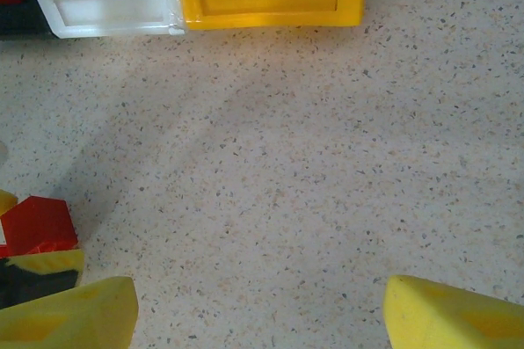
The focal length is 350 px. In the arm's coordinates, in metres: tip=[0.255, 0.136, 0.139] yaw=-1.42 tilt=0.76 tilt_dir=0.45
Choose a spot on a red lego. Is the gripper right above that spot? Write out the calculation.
Red lego: at (39, 223)
Going straight down, the gripper lands at: (315, 272)
Error right in the picture ≈ -0.189 m
Error up in the picture ≈ 0.034 m
Picture right, in the arm's axes = (cos(yaw), sin(yaw)) = (cos(-1.42), sin(-1.42)) = (0.150, -0.989)
Picture up, in the arm's axes = (-sin(yaw), cos(yaw)) = (0.989, 0.150)
Move = error right × picture right + error up × picture up = -0.189 × (0.150, -0.989) + 0.034 × (0.989, 0.150) = (0.005, 0.192) m
Goal = tip + move = (0.255, 0.136) + (0.005, 0.192) = (0.260, 0.328) m
Distance to move = √(0.005² + 0.192²) = 0.192 m
Lined up (within 0.02 m)? 0.192 ≥ 0.02, so no
